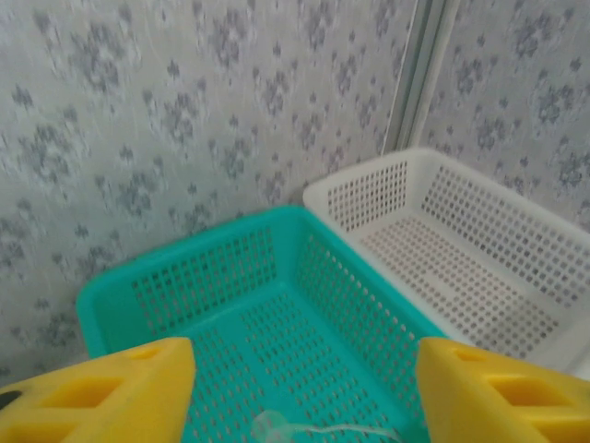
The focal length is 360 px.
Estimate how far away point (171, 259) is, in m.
0.380
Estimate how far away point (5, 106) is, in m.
0.254
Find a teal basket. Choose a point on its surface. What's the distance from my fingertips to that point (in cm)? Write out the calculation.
Where the fingertips would meet: at (304, 358), depth ≈ 9.3 cm
Teal basket: at (300, 332), depth ≈ 42.9 cm
Ahead = object depth - fingertip depth = 42.9 - 9.3 = 33.6 cm
Right of the fingertips ≈ -0.1 cm
Down from the fingertips ≈ 9.6 cm
Straight-line distance = √(ahead² + right² + down²) = √(33.6² + (-0.1)² + 9.6²) = 34.9 cm
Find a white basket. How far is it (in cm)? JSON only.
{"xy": [496, 269], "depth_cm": 51.7}
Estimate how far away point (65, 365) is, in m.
0.404
